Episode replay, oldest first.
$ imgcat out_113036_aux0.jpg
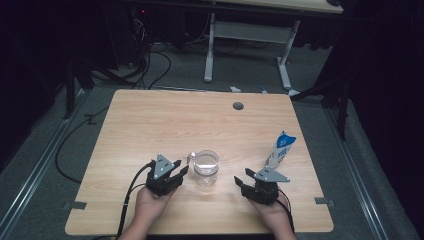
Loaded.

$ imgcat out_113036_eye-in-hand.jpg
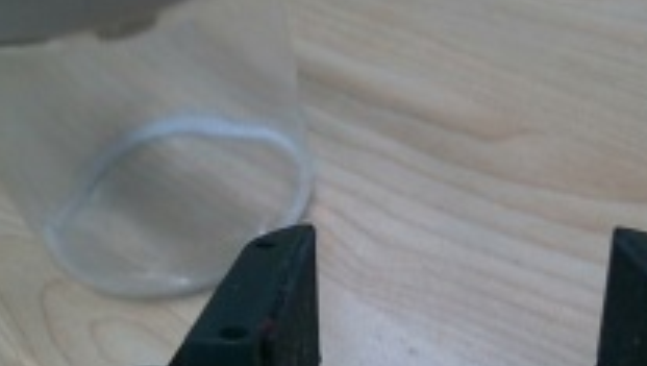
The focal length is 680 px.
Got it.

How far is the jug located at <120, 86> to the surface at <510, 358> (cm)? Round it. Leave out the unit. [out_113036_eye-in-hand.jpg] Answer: 10
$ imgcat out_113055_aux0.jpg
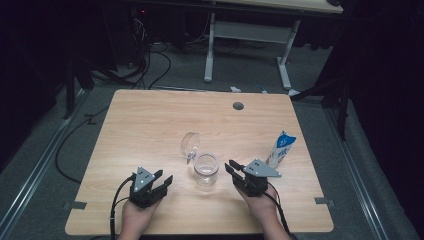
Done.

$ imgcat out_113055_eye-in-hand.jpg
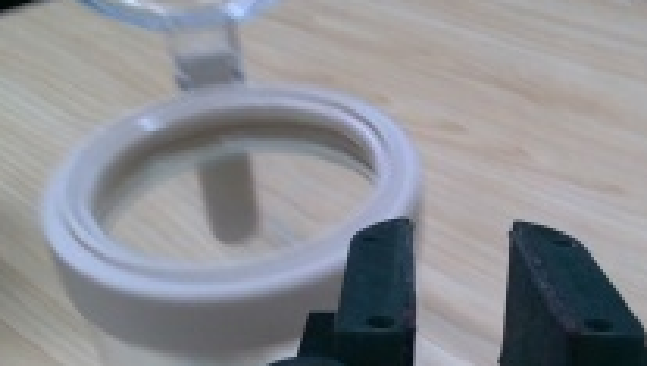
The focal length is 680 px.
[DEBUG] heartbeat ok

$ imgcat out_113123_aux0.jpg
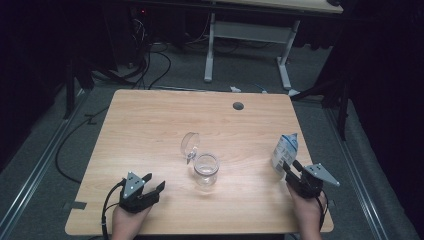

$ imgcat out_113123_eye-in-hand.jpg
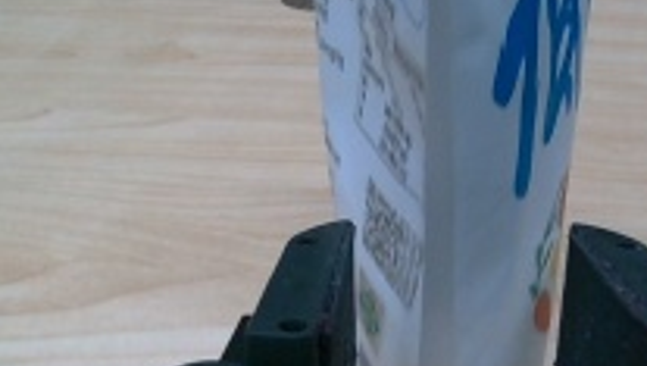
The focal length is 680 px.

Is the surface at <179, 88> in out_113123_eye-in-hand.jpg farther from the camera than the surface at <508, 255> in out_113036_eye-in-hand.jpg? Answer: yes
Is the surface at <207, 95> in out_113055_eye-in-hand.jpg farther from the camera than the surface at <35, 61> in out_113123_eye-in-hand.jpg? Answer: no
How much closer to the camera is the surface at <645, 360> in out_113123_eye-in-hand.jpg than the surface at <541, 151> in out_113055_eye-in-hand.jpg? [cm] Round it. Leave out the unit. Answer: 25
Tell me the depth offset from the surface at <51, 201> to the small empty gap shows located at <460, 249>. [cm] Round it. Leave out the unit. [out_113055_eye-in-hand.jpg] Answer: 12
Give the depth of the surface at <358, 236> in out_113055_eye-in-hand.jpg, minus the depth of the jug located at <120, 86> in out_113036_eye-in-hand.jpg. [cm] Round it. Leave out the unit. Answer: -3
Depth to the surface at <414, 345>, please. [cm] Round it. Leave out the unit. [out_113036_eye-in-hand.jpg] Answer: 16
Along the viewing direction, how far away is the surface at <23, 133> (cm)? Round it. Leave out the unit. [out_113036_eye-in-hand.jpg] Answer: 15
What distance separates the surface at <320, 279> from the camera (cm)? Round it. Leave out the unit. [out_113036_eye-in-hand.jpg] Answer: 18
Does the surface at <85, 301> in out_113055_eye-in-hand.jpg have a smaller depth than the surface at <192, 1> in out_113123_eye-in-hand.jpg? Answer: yes
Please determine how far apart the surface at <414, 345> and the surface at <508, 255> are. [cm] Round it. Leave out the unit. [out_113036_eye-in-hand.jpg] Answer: 4
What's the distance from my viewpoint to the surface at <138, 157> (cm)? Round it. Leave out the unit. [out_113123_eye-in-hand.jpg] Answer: 29
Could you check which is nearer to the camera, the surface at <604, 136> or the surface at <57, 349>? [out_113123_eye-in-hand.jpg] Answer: surface at <57, 349>
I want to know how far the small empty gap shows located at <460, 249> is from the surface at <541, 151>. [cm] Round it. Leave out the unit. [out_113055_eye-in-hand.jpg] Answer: 8
